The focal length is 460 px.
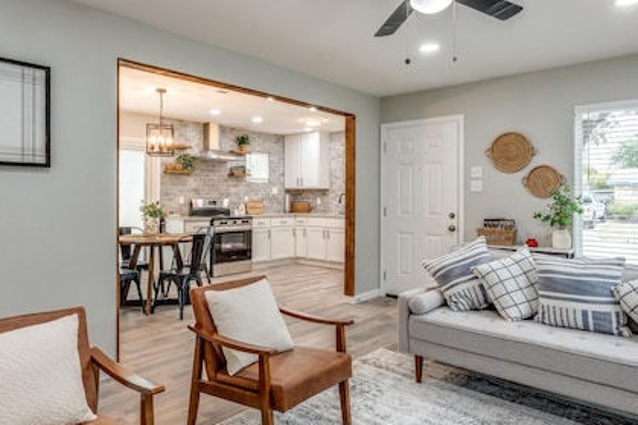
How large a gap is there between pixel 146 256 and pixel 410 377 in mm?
3719

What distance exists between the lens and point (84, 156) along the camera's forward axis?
3.07 m

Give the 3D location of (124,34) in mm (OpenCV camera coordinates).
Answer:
(-1407, -1284, 3281)

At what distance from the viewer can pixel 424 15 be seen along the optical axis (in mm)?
3263

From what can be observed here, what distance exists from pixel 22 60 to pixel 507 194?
444 centimetres

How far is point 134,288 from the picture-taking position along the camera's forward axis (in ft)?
19.0

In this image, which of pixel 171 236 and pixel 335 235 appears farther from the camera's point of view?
pixel 335 235

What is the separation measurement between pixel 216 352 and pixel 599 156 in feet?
13.1

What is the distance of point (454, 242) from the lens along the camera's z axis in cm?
530

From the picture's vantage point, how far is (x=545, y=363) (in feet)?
8.57

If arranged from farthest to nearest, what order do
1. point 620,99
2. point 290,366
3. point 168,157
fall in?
point 168,157 > point 620,99 > point 290,366

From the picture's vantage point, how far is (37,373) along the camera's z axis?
5.24ft

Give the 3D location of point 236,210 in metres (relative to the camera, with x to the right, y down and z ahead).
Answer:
(-1.50, -0.03, 8.30)

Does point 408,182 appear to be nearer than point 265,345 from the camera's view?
No

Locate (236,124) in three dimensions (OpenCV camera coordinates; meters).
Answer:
(-1.41, -1.51, 7.81)

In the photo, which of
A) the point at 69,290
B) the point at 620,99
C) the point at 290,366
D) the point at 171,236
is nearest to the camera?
the point at 290,366

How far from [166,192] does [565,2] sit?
5.94 m

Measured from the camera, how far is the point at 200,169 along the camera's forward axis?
7.80m

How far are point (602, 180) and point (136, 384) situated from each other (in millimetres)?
4418

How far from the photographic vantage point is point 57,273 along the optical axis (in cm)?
293

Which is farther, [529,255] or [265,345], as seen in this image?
[529,255]

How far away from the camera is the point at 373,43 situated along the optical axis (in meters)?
3.84

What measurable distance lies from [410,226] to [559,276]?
2766 mm
